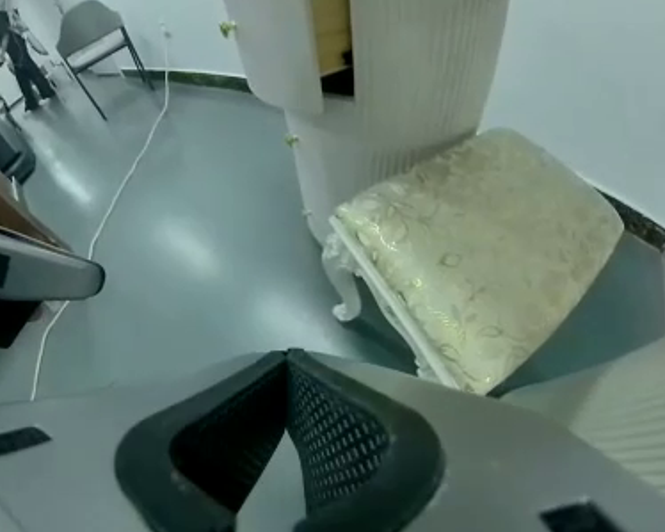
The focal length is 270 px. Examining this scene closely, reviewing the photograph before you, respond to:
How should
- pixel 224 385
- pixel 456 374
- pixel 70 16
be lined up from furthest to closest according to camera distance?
pixel 70 16 → pixel 456 374 → pixel 224 385

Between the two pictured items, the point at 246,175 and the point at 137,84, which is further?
the point at 137,84

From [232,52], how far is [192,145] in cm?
57.0

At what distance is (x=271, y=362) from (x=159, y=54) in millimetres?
2107

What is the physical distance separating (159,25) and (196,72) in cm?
39.8

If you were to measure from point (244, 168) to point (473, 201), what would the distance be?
2.895 feet

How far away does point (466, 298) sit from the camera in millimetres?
239

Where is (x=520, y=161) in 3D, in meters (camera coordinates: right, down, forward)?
(0.245, -0.123, 0.301)

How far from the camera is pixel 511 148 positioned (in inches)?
12.38

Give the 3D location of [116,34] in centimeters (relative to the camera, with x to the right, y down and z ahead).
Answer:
(-138.3, -148.6, 99.4)

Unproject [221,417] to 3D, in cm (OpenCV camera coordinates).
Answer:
(-3.1, 4.6, 7.2)

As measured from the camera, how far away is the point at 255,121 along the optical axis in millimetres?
1085

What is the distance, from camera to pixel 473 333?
8.90 inches

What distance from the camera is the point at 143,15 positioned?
95.4 centimetres

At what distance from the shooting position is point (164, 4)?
0.868m

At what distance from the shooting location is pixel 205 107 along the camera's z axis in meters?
1.165

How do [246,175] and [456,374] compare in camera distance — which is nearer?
[456,374]

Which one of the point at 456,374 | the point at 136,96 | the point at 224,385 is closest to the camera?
the point at 224,385

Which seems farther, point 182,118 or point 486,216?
point 182,118

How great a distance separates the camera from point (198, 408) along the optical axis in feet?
0.222

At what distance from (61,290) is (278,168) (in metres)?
0.908

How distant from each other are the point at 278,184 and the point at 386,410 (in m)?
0.910

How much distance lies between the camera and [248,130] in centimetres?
105.2
